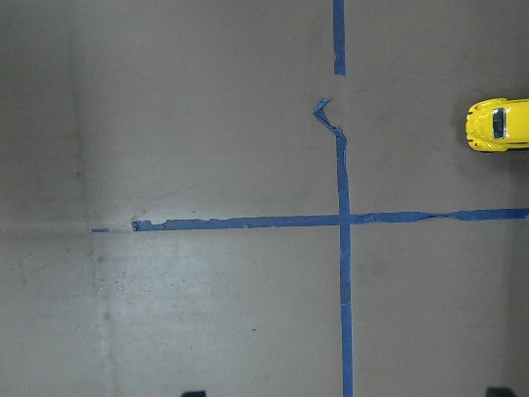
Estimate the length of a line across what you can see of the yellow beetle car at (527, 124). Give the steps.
True span ≈ 4.2 cm
Opposite edges: (526, 99), (528, 148)
Span in pixels = sqrt((528 - 526)^2 + (148 - 99)^2) = 49 px
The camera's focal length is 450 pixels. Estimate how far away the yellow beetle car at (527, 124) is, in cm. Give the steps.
Depth = focal length * true span / span in pixels = 450 * 4.2 / 49 = 38.6 cm
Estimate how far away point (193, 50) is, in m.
0.422
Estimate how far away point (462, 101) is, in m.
0.422
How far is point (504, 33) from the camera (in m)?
0.411
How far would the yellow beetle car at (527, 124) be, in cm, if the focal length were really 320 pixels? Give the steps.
Depth = focal length * true span / span in pixels = 320 * 4.2 / 49 = 27.4 cm
